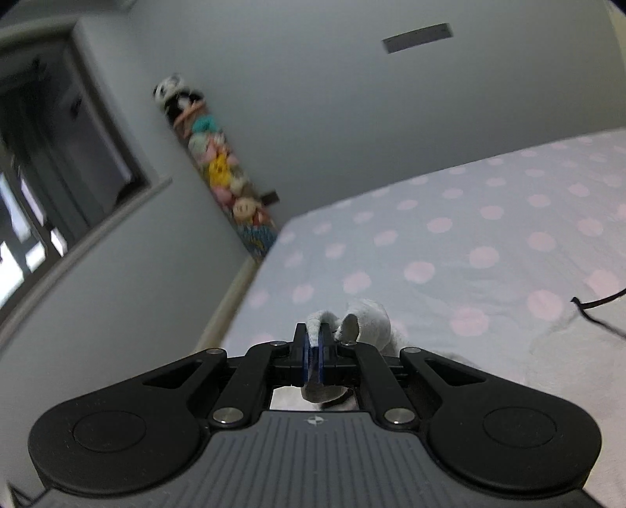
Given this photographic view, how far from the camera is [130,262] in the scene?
1.219 m

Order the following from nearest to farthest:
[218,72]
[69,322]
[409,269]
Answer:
[409,269] < [69,322] < [218,72]

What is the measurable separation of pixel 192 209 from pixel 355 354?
179.6 cm

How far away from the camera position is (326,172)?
1.791 m

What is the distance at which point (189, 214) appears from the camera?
5.449 feet

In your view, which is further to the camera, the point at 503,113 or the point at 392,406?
the point at 503,113

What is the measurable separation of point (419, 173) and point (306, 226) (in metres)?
0.988

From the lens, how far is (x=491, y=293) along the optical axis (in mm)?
466

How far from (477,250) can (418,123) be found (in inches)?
48.25

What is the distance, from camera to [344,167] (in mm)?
1748

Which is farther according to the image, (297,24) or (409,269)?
(297,24)

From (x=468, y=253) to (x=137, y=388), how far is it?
63.5 cm

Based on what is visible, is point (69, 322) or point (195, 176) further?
point (195, 176)

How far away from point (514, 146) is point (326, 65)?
1223 mm

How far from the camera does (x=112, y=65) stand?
46.76 inches

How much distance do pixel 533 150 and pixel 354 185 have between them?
1162 mm

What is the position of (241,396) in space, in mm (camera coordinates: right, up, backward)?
(-19, -35, -69)

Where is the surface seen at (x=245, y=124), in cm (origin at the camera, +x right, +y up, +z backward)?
(-44.3, 87.5, -169.4)

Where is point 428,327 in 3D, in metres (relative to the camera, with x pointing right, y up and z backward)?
(0.198, -0.114, -0.479)

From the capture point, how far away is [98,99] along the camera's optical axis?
3.943ft

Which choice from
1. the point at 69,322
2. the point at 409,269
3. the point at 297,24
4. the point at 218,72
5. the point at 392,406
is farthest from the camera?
the point at 218,72

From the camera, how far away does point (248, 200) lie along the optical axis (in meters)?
1.891

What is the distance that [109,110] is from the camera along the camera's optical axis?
4.101 feet
